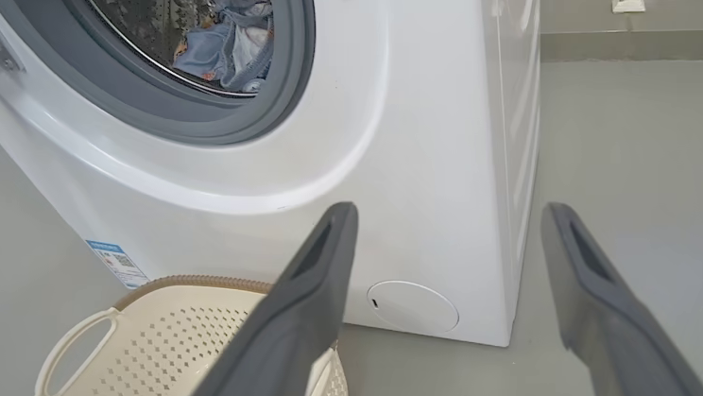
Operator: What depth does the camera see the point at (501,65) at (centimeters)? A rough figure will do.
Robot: approx. 31 cm
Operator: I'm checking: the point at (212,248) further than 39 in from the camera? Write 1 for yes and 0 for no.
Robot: 0
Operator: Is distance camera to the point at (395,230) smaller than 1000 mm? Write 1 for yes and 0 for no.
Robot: 1
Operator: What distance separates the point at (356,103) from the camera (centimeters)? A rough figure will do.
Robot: approx. 36 cm
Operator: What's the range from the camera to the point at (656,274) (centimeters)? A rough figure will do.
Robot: approx. 53 cm
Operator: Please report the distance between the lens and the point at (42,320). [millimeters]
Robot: approx. 778 mm
